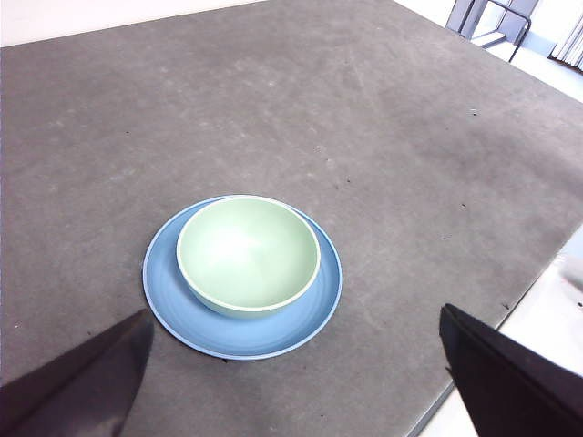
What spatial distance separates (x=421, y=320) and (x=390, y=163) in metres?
0.263

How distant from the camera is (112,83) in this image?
642 mm

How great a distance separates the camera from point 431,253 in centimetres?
51.3

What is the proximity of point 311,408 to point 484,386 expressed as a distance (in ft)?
0.978

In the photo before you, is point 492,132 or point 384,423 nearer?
point 384,423

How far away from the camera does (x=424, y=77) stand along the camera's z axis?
82.7cm

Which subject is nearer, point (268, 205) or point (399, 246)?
point (268, 205)

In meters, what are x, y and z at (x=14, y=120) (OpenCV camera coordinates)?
(-0.376, -0.130, 0.549)

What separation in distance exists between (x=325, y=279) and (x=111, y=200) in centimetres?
26.6

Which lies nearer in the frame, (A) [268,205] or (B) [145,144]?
(A) [268,205]

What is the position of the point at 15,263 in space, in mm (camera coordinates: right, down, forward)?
(-281, 44, 412)

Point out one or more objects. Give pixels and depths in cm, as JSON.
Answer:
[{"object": "green bowl", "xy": [248, 255], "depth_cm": 46.1}]

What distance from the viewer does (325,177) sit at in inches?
22.72

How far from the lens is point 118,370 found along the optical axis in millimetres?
103

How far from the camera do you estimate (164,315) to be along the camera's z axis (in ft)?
1.273

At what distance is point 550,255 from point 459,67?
50.3 cm

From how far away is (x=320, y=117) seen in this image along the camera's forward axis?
0.675 m

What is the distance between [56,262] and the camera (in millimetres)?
420
